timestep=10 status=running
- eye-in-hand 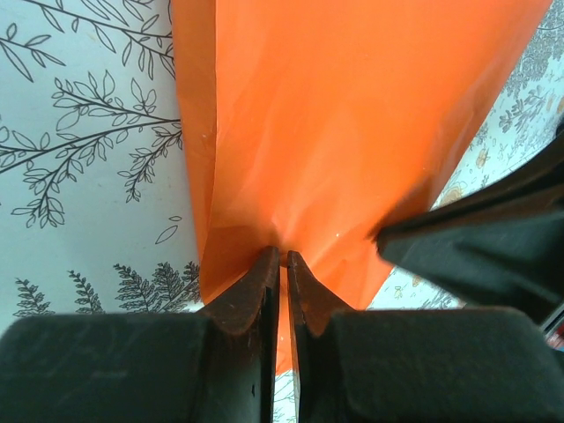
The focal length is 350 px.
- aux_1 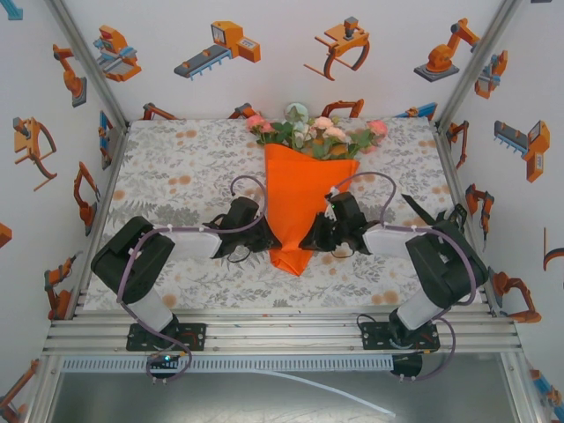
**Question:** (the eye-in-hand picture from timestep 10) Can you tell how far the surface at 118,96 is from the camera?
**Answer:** 9.6 centimetres

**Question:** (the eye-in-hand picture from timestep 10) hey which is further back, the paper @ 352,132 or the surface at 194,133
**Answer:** The paper @ 352,132

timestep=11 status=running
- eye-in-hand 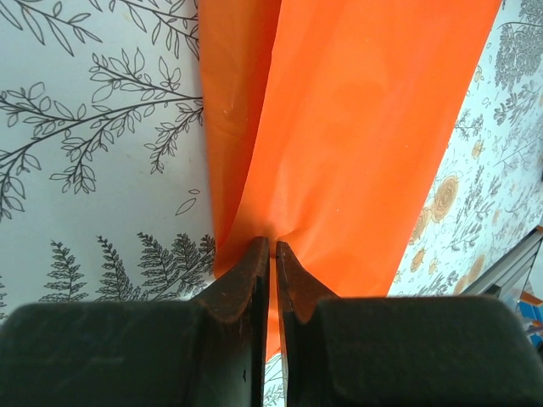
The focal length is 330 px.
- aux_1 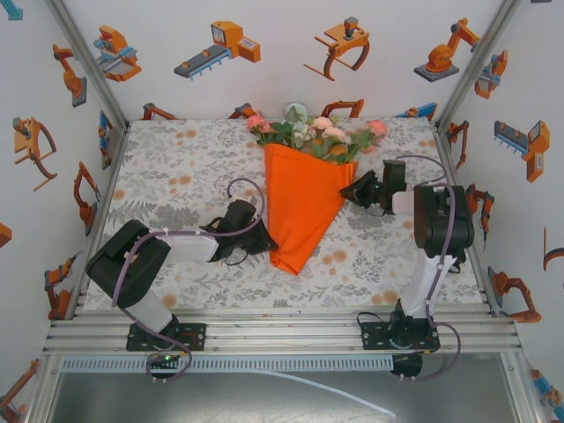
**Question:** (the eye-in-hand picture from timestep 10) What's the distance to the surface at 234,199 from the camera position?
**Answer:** 12.8 centimetres

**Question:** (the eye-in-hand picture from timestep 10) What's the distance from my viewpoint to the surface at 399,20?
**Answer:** 15.3 centimetres

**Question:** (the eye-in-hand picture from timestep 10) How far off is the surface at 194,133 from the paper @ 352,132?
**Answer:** 7.8 centimetres

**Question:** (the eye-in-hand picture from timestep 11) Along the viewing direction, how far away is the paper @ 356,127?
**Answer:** 16.4 centimetres

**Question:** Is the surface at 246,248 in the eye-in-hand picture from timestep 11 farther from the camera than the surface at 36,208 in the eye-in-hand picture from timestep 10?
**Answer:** Yep

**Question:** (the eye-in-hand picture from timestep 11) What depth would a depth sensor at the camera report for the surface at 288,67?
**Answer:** 12.7 centimetres

